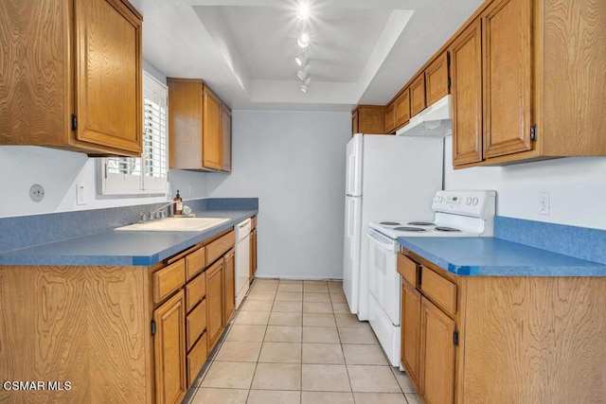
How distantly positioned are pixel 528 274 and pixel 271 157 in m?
3.31

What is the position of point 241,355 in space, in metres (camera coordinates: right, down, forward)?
(-0.44, 1.12, 2.29)

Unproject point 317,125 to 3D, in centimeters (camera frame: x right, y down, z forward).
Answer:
(19, -100, 412)

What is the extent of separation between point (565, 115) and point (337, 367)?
75.2 inches

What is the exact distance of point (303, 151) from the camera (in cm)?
414

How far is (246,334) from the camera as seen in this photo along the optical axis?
103 inches

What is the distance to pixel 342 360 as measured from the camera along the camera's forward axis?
2.23 metres

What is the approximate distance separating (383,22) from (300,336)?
8.35 feet

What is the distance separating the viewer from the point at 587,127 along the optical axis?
4.14ft

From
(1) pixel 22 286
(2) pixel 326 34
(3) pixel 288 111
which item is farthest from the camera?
(3) pixel 288 111

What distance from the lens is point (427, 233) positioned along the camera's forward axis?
2.05m

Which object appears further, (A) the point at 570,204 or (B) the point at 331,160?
(B) the point at 331,160

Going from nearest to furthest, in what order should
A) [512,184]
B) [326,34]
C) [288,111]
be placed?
1. [512,184]
2. [326,34]
3. [288,111]

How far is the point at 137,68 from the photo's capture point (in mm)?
1753

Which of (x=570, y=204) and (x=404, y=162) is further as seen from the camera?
(x=404, y=162)

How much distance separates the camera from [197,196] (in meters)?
3.76

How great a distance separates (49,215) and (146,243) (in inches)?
19.1

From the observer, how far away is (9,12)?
124 cm

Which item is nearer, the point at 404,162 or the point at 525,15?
the point at 525,15

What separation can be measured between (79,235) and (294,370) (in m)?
1.55

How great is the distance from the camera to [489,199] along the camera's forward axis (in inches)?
79.0

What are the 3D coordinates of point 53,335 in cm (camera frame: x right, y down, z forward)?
(-102, 55, 129)

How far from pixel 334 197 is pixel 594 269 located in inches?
120
